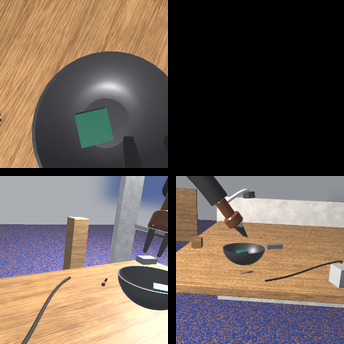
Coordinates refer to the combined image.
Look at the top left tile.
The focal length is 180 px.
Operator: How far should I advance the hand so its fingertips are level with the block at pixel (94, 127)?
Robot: 5.0 centimetres more.
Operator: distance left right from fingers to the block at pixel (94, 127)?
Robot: Close to 4.1 centimetres to the left.
